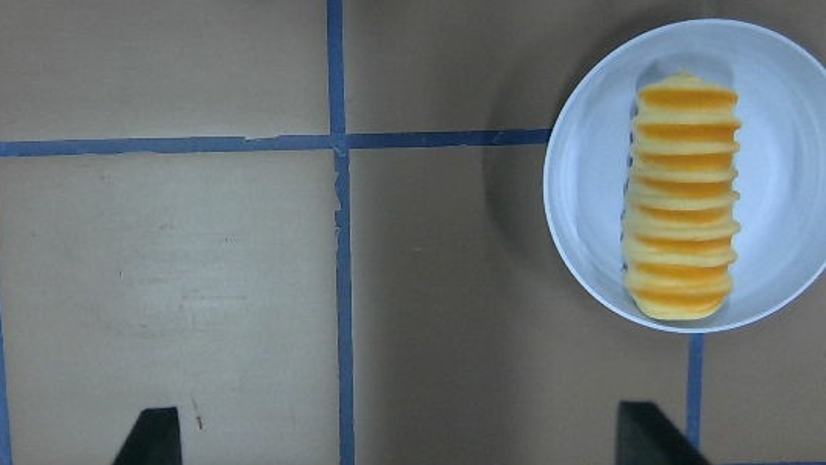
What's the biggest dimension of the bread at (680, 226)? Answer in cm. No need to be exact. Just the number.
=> 15
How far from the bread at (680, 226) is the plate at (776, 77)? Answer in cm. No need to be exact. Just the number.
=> 12
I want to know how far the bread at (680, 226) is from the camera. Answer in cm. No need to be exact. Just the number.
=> 43
